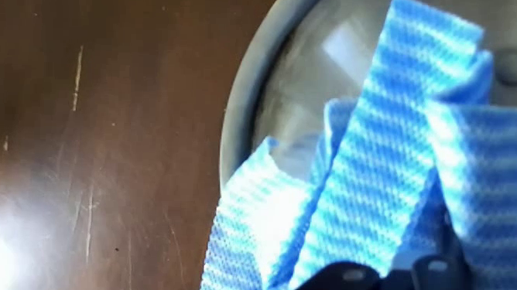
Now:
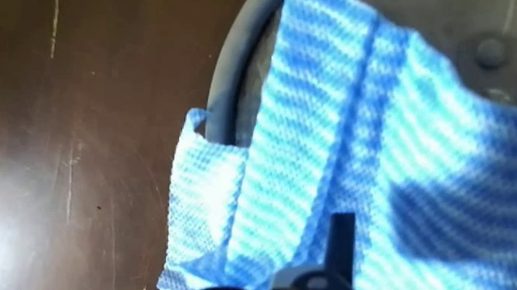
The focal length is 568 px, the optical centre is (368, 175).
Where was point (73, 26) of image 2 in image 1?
[94, 82]
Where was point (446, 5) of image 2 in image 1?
hidden
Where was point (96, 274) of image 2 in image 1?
out of view
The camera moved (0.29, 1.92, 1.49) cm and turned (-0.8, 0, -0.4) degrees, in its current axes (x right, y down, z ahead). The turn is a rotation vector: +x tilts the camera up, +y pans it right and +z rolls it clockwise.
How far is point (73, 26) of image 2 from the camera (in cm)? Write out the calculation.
Match in image 1: (94, 82)
Lens distortion: small
Corrected for the turn = (94, 82) rotated by (0.8, 0, 0.4) degrees = (94, 72)
Parallax in y = 72 - 26 = 46 px
Pixels from centre = 72 - 175 = -103 px
Depth = (focal length * move down - pixels from centre * move ahead) / parallax = (568 * 1.92 - (-103) * 1.49) / 46 = (1090.56 - (-153.47)) / 46 = 1244.03 / 46 = 27.0 cm
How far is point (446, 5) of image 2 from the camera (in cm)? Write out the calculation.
Match in image 1: hidden, so can't triangulate
Depth by eye ≈ 23.9 cm
